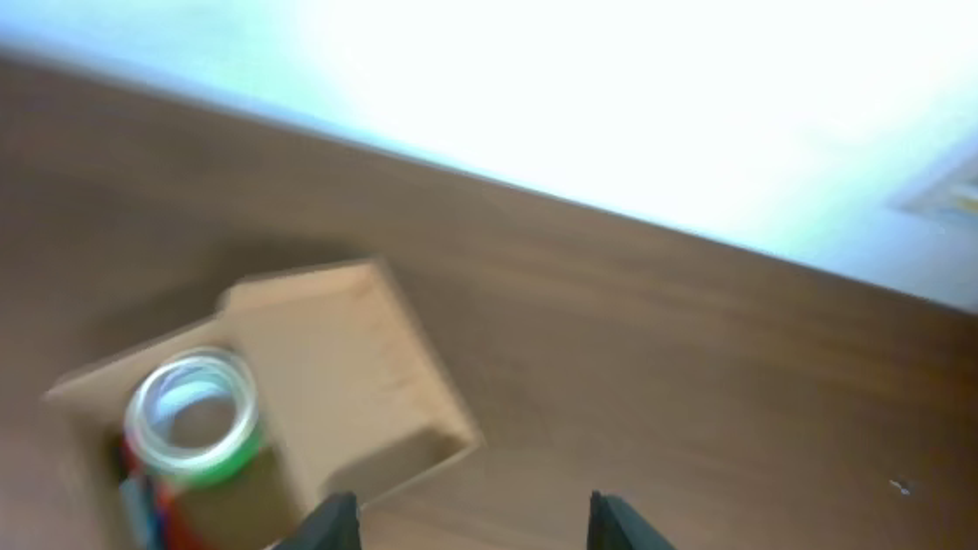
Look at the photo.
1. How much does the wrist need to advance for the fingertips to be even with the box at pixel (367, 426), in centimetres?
32.9 cm
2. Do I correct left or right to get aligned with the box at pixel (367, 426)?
left
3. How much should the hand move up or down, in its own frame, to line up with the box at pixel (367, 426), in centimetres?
down 22.0 cm
